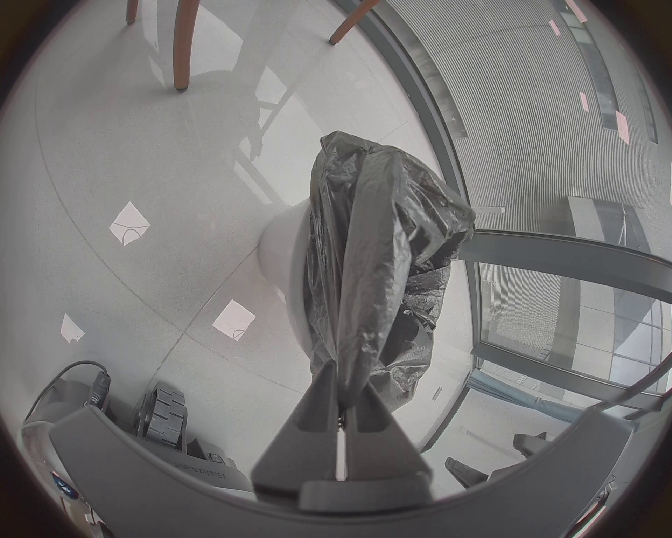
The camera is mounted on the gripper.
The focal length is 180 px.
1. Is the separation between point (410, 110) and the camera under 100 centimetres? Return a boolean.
true
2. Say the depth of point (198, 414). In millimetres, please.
Its depth is about 265 millimetres.
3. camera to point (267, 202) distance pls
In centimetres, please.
Its depth is about 30.5 centimetres.
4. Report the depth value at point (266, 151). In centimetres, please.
It's roughly 28.4 centimetres from the lens.
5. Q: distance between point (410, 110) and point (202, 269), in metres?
Roughly 0.771 metres in a straight line.
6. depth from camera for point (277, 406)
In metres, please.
I'd say 0.376 metres.
